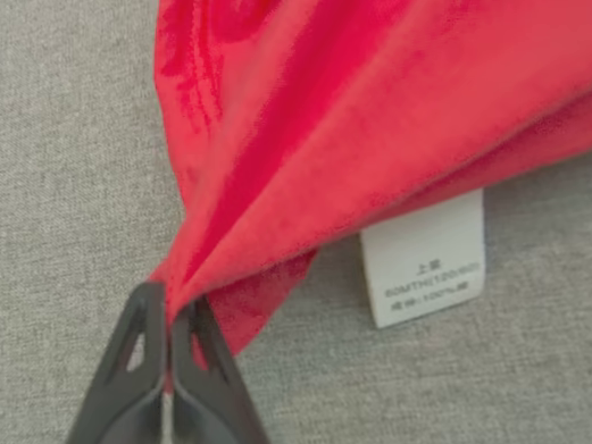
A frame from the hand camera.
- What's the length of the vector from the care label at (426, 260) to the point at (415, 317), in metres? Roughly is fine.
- My estimate is 0.02 metres.
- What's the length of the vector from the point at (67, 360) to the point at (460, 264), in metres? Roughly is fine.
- My estimate is 0.11 metres.
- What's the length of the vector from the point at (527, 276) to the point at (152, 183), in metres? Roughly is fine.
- My estimate is 0.10 metres.
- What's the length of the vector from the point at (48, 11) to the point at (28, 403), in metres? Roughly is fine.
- My estimate is 0.15 metres.
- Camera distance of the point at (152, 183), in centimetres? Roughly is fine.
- Depth: 17 centimetres.
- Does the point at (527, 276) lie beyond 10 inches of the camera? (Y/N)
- N
